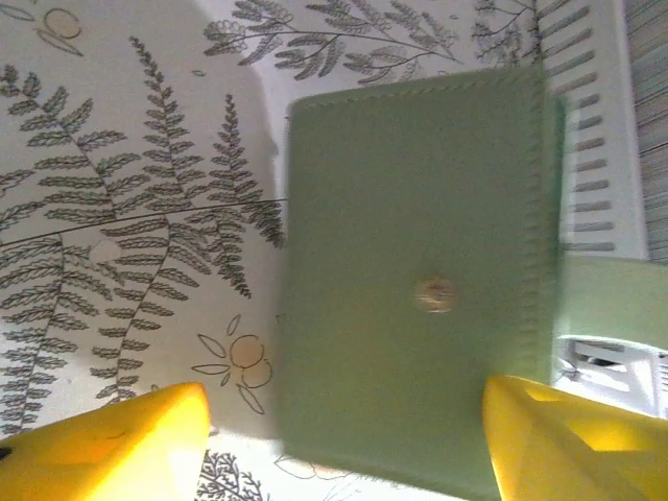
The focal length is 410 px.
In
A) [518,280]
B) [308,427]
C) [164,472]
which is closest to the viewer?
[164,472]

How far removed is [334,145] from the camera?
0.357 ft

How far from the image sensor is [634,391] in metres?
0.185

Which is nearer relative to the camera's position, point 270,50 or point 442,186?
point 442,186

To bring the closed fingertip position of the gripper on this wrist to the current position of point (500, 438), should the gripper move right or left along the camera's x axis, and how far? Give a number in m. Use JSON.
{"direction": "right", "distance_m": 0.032}

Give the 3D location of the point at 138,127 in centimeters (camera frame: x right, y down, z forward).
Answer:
(-5.4, -3.4, 11.0)

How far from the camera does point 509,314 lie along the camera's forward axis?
0.311 feet

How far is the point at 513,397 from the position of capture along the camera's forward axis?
79 mm

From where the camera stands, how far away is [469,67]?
6.98 inches

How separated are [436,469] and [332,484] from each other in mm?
52

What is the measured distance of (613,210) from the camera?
181 millimetres

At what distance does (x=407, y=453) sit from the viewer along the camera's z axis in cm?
10.4

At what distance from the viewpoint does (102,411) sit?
3.03 inches

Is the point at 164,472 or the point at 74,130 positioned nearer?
the point at 164,472

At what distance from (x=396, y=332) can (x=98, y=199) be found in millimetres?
84

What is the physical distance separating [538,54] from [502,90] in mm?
142

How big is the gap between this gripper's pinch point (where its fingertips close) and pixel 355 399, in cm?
1.6

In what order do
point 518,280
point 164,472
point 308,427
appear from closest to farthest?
1. point 164,472
2. point 518,280
3. point 308,427

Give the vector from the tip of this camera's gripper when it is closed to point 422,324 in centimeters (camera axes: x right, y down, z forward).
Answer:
(1.9, -1.6, 0.8)

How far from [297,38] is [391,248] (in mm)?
82

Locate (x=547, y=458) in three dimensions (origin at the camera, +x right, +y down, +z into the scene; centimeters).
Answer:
(3.4, 3.4, 6.6)

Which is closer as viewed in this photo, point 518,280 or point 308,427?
point 518,280

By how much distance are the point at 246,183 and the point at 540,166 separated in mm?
81

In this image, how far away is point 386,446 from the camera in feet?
0.349

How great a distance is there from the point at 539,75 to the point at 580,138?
123mm

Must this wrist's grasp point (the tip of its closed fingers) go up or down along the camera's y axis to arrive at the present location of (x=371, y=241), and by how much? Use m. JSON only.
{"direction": "up", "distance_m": 0.037}

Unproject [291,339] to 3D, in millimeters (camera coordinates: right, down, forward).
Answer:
(-13, 25, 117)
